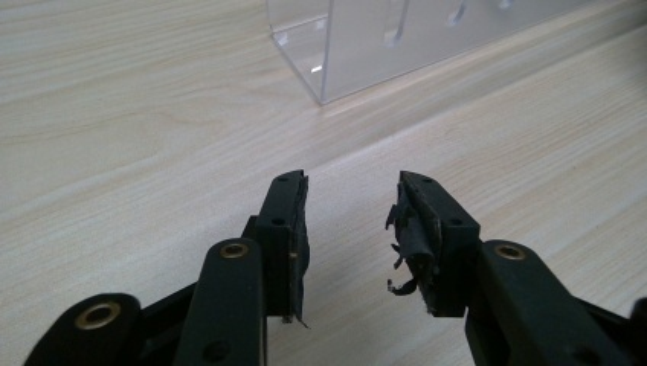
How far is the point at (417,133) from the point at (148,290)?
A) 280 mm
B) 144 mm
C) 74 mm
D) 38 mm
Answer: B) 144 mm
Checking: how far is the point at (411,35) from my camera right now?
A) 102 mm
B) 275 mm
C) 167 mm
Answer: C) 167 mm
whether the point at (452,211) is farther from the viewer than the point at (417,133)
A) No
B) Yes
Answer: A) No
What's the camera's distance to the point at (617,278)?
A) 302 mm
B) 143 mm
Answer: B) 143 mm
